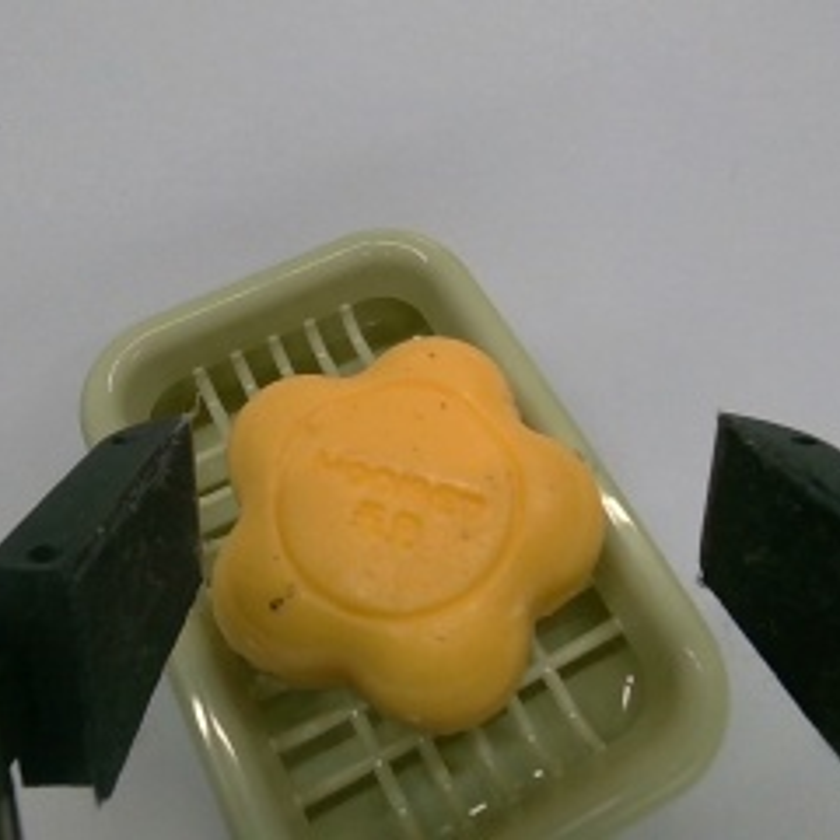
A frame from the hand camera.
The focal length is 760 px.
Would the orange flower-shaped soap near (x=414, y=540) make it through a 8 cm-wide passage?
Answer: yes
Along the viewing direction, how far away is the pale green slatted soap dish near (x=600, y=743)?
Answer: 13.5 cm
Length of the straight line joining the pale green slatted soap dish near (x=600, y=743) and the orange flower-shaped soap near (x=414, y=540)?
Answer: 5.5 cm
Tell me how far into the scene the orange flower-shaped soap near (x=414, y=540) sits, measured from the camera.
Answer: 11.6 cm
